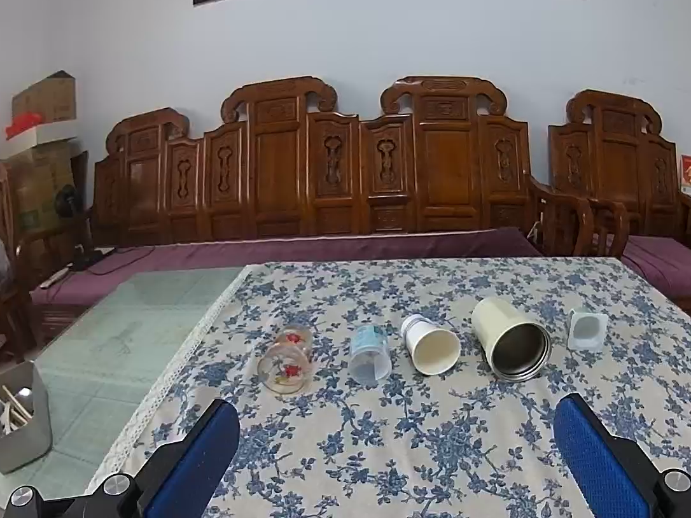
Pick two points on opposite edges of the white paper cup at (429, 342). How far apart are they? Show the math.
Physical size ~ 6.6 cm
Opposite edges: (409, 351), (453, 332)
Size in the image = sqrt((453 - 409)**2 + (351 - 332)**2) = 48 px
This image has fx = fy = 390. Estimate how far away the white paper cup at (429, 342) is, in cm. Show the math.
Depth = focal length * physical size / size in the image = 390 * 6.6 / 48 = 53.6 cm
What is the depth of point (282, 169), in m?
1.536
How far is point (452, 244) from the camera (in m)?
1.398
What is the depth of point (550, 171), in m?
1.591
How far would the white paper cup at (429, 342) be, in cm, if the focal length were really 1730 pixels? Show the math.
Depth = focal length * physical size / size in the image = 1730 * 6.6 / 48 = 237.9 cm
